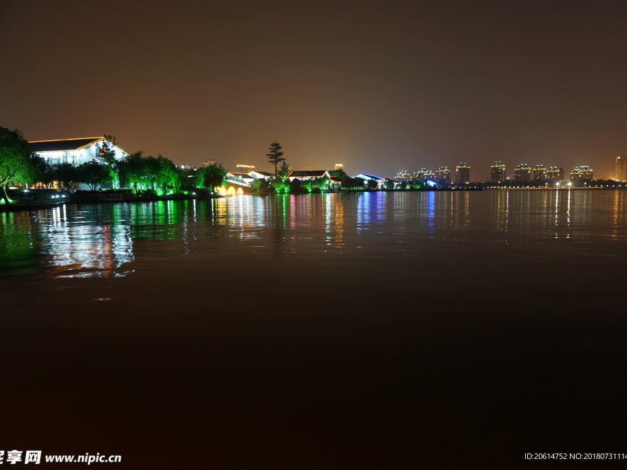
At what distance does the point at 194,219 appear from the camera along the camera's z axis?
3050 cm

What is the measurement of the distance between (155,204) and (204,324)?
5470cm

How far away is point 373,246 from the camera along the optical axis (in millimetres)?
16330

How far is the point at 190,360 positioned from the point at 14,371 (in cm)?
194

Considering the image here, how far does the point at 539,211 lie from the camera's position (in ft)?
129

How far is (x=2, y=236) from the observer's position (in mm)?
20656

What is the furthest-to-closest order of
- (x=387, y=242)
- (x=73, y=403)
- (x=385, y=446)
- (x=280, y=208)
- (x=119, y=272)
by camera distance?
(x=280, y=208) → (x=387, y=242) → (x=119, y=272) → (x=73, y=403) → (x=385, y=446)

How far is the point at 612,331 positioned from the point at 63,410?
695 centimetres

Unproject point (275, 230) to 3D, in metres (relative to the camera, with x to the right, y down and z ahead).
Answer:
(-1.87, -0.24, 22.90)

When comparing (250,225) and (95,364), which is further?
(250,225)

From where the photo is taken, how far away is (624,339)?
6.07m

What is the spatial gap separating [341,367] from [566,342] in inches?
124

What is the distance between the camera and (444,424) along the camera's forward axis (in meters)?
4.03

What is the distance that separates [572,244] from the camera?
16.4m

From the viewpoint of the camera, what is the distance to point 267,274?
11049 mm

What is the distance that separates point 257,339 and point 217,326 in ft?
3.11

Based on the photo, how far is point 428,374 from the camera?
500cm

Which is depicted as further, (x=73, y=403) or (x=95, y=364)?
(x=95, y=364)

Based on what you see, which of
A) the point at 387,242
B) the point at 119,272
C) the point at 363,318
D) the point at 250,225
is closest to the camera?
the point at 363,318

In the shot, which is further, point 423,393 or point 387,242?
point 387,242

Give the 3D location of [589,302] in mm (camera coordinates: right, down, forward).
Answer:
(4978, 1218, 8140)

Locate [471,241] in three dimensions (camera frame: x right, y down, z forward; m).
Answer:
(6.11, 0.24, 17.64)

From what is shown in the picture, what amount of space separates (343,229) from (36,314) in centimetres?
1653
